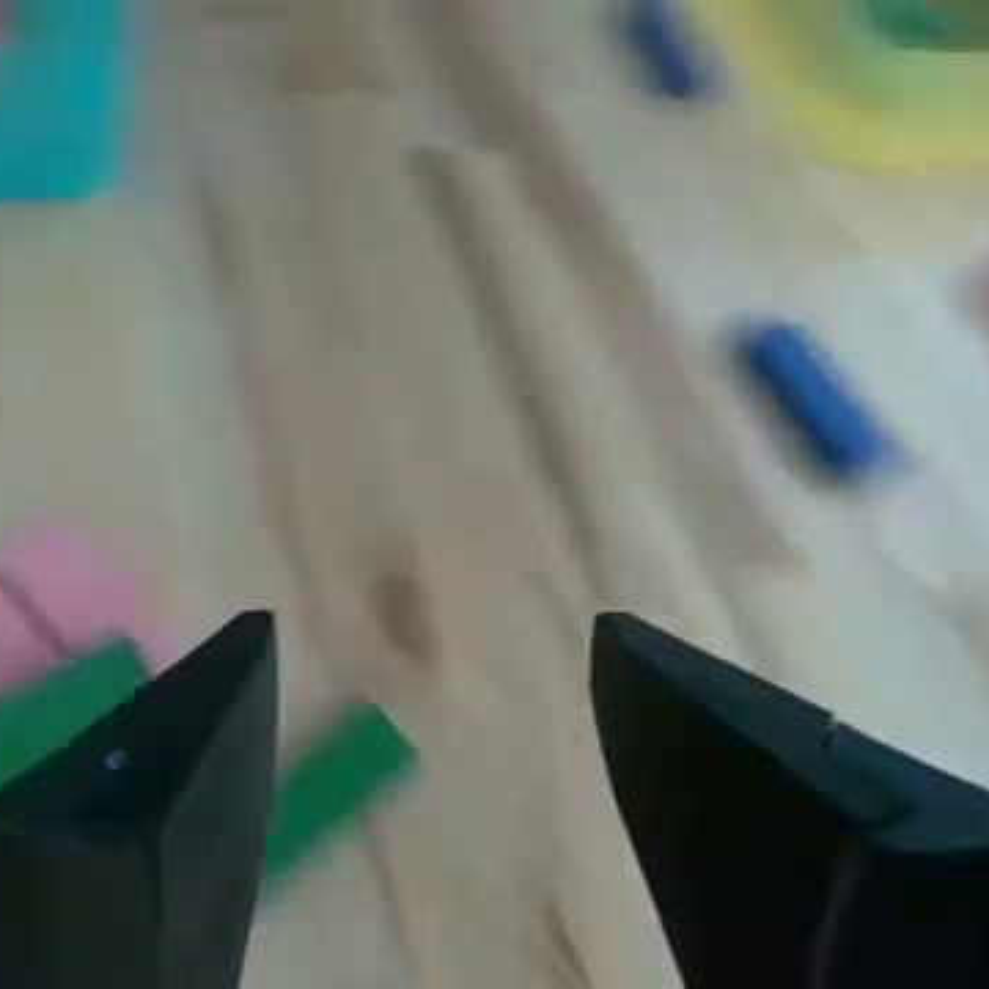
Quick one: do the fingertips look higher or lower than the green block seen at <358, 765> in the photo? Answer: Higher
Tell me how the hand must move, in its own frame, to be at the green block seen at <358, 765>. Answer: Left by 1.6 cm, down by 9.7 cm, forward by 10.4 cm
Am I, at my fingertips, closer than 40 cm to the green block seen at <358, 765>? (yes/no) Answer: Yes
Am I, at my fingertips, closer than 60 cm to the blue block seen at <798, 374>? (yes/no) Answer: Yes
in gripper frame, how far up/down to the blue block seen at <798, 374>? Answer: Down by 2.4 cm
